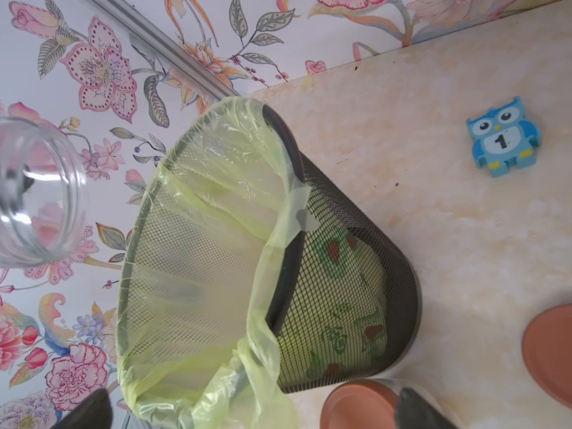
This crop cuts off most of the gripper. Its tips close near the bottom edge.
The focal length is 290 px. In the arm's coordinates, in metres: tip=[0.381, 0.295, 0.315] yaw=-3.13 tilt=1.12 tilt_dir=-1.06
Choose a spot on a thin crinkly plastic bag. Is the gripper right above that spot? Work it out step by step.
Thin crinkly plastic bag: pixel (264, 415)
Going straight down, the gripper lands at: (465, 401)
Offset right in the image ≈ -0.026 m
Offset up in the image ≈ -0.004 m
Image right, in the arm's axes = (cos(yaw), sin(yaw)) = (cos(-3.13), sin(-3.13)) = (-1.000, -0.012)
Image up, in the arm's axes = (-sin(yaw), cos(yaw)) = (0.012, -1.000)
Move = offset right * image right + offset up * image up = -0.026 * (-1.000, -0.012) + (-0.004) * (0.012, -1.000) = (0.026, 0.004) m
Goal = tip + move = (0.381, 0.295) + (0.026, 0.004) = (0.407, 0.299) m
Length of the move = sqrt(0.026^2 + 0.004^2) = 0.026 m
Lined up (within 0.02 m)? 0.026 >= 0.02, so no
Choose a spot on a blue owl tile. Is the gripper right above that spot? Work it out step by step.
Blue owl tile: pixel (503, 137)
Going straight down, the gripper lands at: (465, 401)
Offset right in the image ≈ 0.102 m
Offset up in the image ≈ 0.233 m
Image right, in the arm's axes = (cos(yaw), sin(yaw)) = (cos(-3.13), sin(-3.13)) = (-1.000, -0.012)
Image up, in the arm's axes = (-sin(yaw), cos(yaw)) = (0.012, -1.000)
Move = offset right * image right + offset up * image up = 0.102 * (-1.000, -0.012) + 0.233 * (0.012, -1.000) = (-0.099, -0.234) m
Goal = tip + move = (0.381, 0.295) + (-0.099, -0.234) = (0.282, 0.061) m
Length of the move = sqrt((-0.099)^2 + (-0.234)^2) = 0.254 m
Lined up (within 0.02 m)? 0.254 >= 0.02, so no
